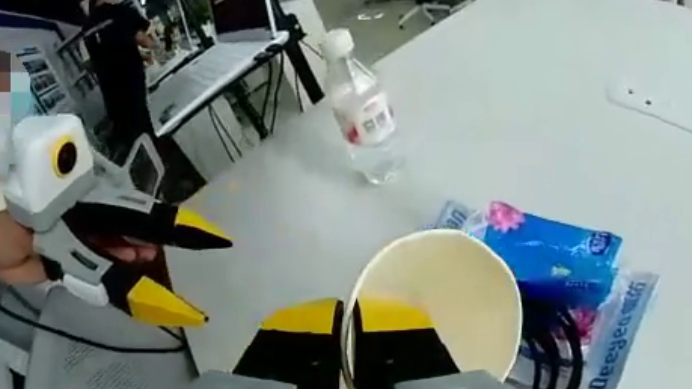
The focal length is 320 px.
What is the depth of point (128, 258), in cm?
21.0
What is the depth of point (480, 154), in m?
0.337
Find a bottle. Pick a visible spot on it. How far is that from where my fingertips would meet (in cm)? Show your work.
Where the fingertips would meet: at (363, 282), depth ≈ 12.8 cm
Bottle: at (355, 92), depth ≈ 29.2 cm
Ahead = object depth − fingertip depth = 29.2 − 12.8 = 16.4 cm
Right of the fingertips ≈ 0.5 cm
Down from the fingertips ≈ -11.1 cm
Distance = √(ahead² + right² + down²) = √(16.4² + 0.5² + (-11.1)²) = 19.8 cm
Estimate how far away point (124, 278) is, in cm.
14.9
